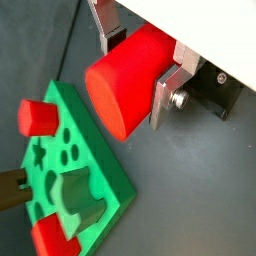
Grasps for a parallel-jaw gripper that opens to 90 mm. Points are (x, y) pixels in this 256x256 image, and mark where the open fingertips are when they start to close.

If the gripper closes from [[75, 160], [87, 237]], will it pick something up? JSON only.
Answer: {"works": true}

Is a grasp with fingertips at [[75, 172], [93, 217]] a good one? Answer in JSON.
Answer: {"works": false, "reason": "too_narrow"}

